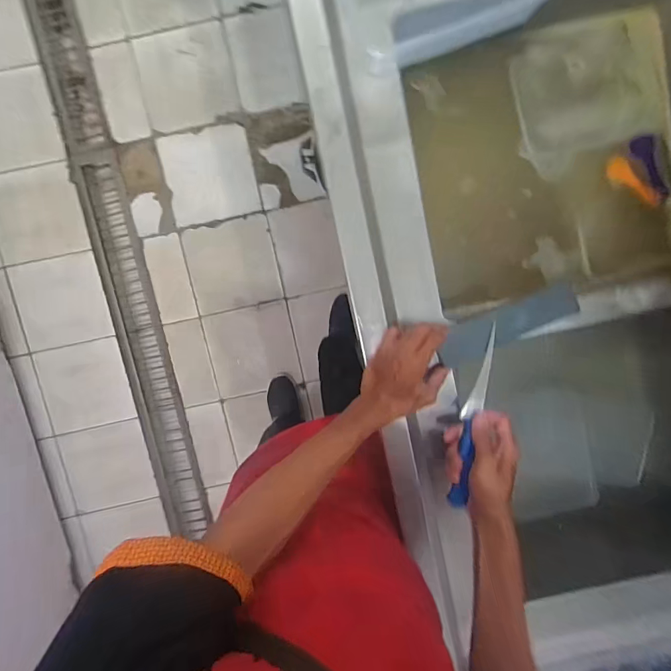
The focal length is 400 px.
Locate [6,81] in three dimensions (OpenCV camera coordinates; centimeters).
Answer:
(-106.7, -82.4, 131.0)

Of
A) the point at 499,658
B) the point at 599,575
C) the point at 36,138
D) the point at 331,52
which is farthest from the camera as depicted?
the point at 36,138

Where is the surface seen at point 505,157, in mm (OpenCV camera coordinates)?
(287, -301, 681)

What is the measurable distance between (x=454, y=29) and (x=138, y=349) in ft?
4.555

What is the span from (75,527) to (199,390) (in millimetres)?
655

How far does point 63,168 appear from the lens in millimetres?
1364

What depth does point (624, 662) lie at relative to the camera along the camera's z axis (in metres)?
0.620

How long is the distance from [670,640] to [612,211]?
0.672 meters

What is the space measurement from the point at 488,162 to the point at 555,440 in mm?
502

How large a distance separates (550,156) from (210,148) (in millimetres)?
1078

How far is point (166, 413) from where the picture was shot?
1534mm

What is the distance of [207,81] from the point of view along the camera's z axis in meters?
1.296

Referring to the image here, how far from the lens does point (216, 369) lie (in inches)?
56.09

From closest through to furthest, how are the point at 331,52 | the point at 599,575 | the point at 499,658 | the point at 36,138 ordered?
the point at 499,658, the point at 331,52, the point at 599,575, the point at 36,138

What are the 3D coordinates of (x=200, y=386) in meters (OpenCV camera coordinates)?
(-0.477, 0.182, 1.425)

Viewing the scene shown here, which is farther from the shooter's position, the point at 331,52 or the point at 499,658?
the point at 331,52

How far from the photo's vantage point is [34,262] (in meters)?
1.380

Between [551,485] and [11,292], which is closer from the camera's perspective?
[551,485]

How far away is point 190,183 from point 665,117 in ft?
4.072

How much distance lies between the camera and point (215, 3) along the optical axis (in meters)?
1.269

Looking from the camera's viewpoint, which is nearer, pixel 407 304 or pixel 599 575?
pixel 407 304

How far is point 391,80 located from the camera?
20.65 inches

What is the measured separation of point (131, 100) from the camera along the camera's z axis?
1.305m
